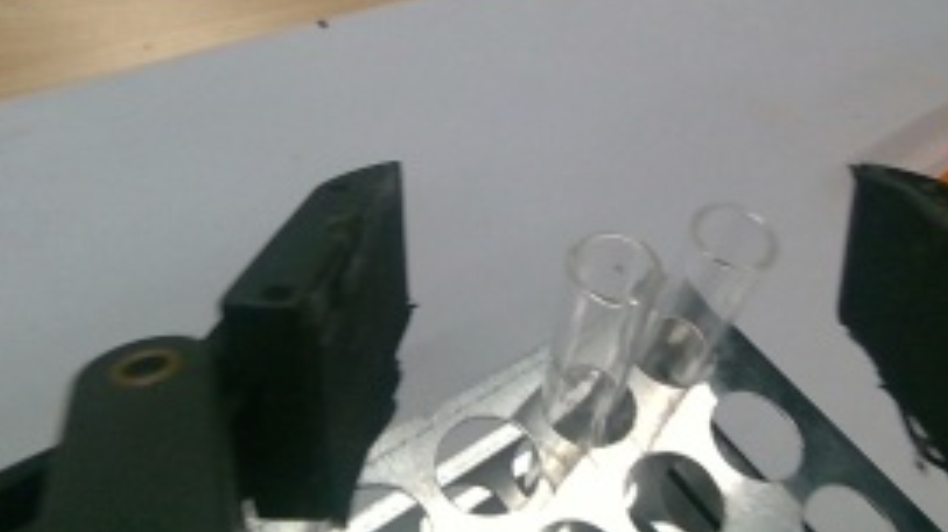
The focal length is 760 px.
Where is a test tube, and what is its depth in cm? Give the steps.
Location: (613, 267)
Opposite edges: (556, 331), (632, 346)
Span in the image = √((632 - 556)² + (346 - 331)²) = 77 px
Real span ≈ 1.3 cm
Depth = focal length · real span / span in the image = 760 · 1.3 / 77 = 12.8 cm
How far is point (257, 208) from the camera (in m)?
0.254
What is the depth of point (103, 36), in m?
0.327
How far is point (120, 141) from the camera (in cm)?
26.2
